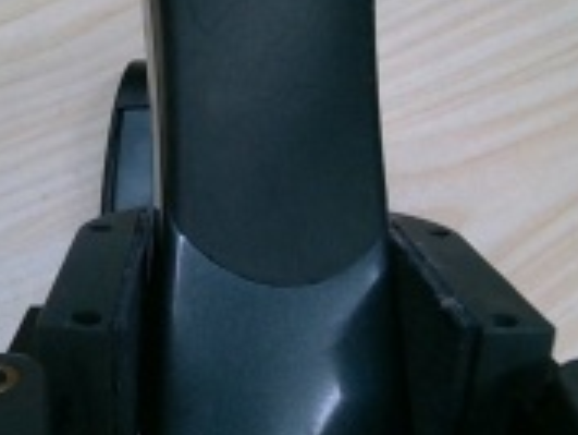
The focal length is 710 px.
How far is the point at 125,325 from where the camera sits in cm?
8.0

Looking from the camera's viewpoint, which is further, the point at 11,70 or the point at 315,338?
the point at 11,70

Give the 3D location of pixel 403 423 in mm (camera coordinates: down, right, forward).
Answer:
(25, 14, 88)

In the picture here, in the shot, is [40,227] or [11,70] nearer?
[40,227]

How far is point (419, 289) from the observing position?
8.9 cm

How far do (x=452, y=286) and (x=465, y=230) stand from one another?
125mm

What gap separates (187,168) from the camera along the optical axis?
3.63 inches

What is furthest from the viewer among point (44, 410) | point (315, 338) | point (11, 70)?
point (11, 70)

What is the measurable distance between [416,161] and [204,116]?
0.131m

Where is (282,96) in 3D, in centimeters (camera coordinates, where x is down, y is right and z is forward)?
(-1.6, -0.1, 9.6)

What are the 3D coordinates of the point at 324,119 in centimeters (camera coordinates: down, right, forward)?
(-1.3, 0.4, 9.7)

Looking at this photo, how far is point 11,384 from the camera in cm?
7.0

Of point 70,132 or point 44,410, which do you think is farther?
point 70,132

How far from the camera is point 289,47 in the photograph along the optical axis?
98 mm

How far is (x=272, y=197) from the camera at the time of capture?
92mm

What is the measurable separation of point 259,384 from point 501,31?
198 mm

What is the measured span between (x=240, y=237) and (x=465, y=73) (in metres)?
0.166

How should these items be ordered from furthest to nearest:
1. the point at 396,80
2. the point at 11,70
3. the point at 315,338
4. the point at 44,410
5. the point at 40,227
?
the point at 396,80
the point at 11,70
the point at 40,227
the point at 315,338
the point at 44,410

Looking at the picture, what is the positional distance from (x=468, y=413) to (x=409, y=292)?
0.060ft

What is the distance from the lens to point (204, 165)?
0.303 feet

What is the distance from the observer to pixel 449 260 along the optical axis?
9.4 centimetres

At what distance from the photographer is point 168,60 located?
96 millimetres
